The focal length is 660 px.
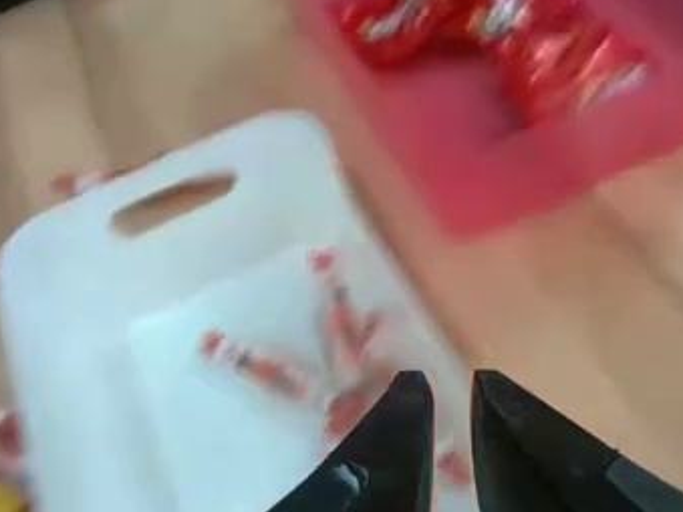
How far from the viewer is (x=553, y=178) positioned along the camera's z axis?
0.31 metres

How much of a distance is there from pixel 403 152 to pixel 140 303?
0.15 metres

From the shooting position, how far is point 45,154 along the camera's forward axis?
0.43 meters

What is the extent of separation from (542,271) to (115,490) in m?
0.21

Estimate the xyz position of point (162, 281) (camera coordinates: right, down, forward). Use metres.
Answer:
(-0.083, 0.012, 0.317)

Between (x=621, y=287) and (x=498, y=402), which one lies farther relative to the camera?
(x=621, y=287)

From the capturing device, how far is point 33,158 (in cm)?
42.6

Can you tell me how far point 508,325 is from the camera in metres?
0.29

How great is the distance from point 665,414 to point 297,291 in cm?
17.4

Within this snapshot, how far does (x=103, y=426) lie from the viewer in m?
0.28

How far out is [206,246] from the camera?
0.31 metres

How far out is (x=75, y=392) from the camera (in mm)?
266

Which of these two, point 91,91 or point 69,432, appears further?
point 91,91

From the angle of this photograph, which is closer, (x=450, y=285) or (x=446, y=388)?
(x=446, y=388)

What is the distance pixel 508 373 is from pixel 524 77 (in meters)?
0.17

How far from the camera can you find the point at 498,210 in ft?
1.02

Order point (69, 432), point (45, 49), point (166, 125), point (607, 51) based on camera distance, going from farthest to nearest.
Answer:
point (45, 49) → point (166, 125) → point (607, 51) → point (69, 432)

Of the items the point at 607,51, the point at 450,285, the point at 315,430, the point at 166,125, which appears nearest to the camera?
the point at 315,430

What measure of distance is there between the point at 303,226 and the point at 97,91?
21.4 cm

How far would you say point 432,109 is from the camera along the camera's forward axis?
38.4 centimetres

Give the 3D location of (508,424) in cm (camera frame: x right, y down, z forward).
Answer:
(2.1, 2.1, 8.1)

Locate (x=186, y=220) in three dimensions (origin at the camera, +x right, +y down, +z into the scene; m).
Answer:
(-0.068, -0.015, 0.300)

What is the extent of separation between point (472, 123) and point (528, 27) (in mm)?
72
